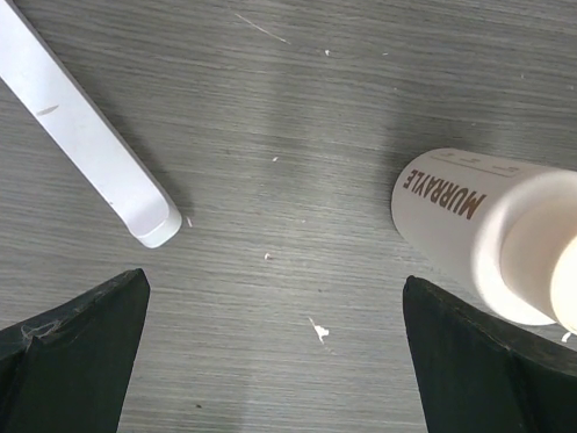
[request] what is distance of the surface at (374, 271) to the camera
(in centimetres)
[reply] 31.8
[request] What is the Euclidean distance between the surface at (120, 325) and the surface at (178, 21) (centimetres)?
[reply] 21.0
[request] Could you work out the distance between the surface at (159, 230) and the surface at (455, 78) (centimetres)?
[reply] 20.8
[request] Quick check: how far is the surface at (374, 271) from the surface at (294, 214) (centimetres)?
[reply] 7.0
